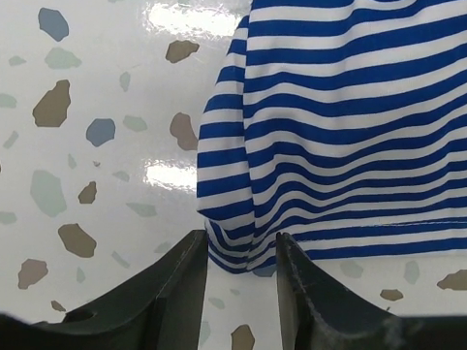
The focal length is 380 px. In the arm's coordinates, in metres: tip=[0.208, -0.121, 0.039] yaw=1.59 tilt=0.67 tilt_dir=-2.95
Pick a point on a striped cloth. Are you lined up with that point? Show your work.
Striped cloth: at (385, 114)
Where the gripper would land, going straight down: (240, 241)
Error right in the image ~ 0.052 m
Error up in the image ~ 0.049 m
Image right, in the arm's axes = (cos(yaw), sin(yaw)) = (cos(1.59), sin(1.59)) = (-0.019, 1.000)
Image up, in the arm's axes = (-sin(yaw), cos(yaw)) = (-1.000, -0.019)
Move = error right * image right + error up * image up = 0.052 * (-0.019, 1.000) + 0.049 * (-1.000, -0.019) = (-0.050, 0.051) m
Target = tip + move = (0.208, -0.121) + (-0.050, 0.051) = (0.158, -0.070) m
Length of the move = sqrt((-0.050)**2 + 0.051**2) = 0.071 m
Lined up (within 0.02 m)? 0.071 >= 0.02, so no
